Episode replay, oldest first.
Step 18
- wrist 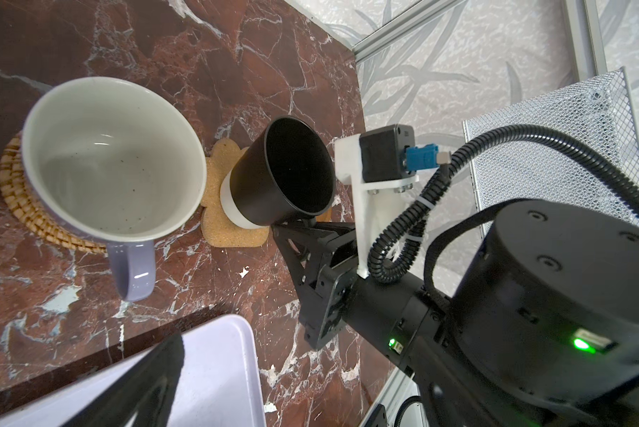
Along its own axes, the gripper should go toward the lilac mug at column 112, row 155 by 0.151m left and 0.038m up.
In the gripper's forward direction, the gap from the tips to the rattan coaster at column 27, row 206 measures 0.090m.
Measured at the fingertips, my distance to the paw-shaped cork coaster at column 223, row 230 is 0.196m.
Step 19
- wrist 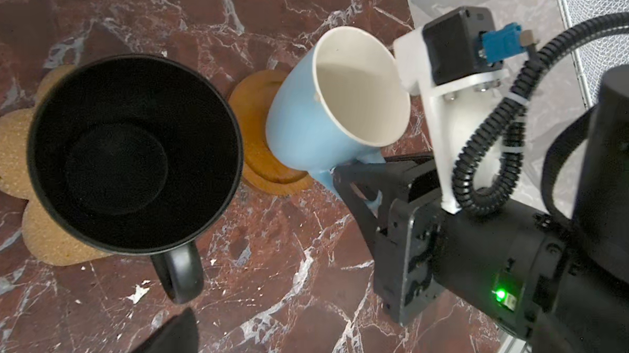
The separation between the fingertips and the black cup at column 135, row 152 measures 0.225m.
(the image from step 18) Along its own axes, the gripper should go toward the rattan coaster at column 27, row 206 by 0.184m left and 0.017m up.
